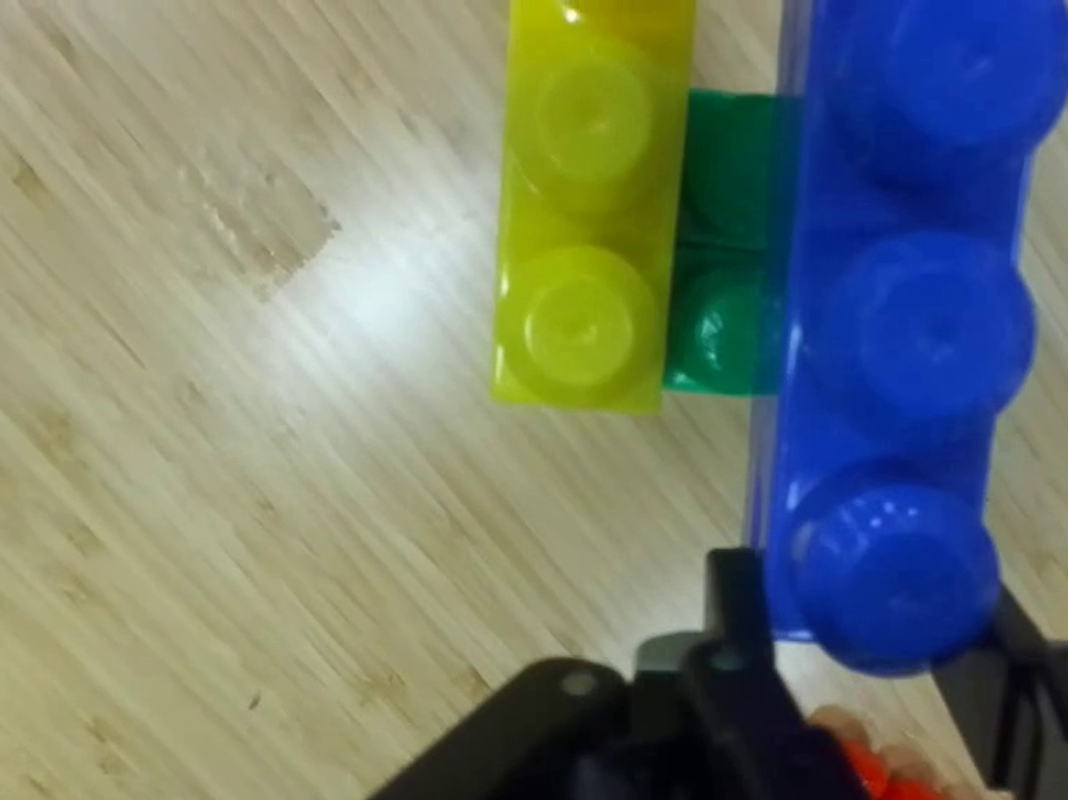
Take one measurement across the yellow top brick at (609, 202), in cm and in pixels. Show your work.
Physical size ≈ 2.9 cm
Endpoints: (502, 196), (676, 207)
Size in the image = √((676 - 502)² + (207 - 196)²) = 174 px
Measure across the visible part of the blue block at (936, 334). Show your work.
Physical size ≈ 3.3 cm
Endpoints: (778, 323), (1034, 342)
Size in the image = √((1034 - 778)² + (342 - 323)²) = 257 px
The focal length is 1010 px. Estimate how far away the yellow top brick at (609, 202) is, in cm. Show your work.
Distance = focal length · physical size / size in the image = 1010 · 2.9 / 174 = 16.8 cm
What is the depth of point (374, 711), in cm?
37.8
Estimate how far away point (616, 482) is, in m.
0.36
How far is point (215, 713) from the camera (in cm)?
37.3
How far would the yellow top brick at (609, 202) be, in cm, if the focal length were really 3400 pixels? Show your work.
Distance = focal length · physical size / size in the image = 3400 · 2.9 / 174 = 56.7 cm
